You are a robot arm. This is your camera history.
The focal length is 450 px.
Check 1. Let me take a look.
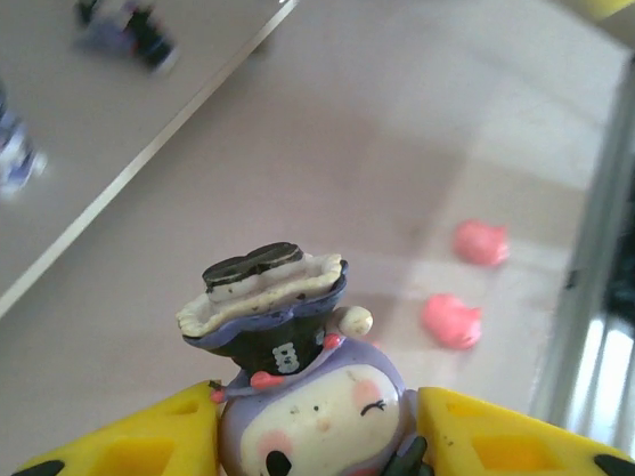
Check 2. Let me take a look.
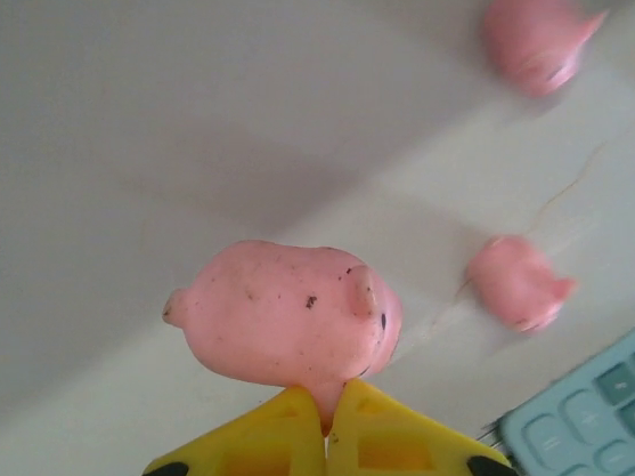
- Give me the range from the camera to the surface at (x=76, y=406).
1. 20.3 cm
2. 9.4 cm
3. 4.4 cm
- 1
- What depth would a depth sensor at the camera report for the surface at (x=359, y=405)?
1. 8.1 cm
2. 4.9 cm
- 1
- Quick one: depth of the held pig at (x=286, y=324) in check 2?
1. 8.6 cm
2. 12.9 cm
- 1
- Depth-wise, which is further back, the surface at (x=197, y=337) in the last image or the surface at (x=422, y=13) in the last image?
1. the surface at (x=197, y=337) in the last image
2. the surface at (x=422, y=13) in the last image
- 2
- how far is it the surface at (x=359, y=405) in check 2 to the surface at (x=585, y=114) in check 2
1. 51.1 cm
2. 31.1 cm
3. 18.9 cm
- 3
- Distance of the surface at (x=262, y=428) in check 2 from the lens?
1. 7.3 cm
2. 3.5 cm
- 1
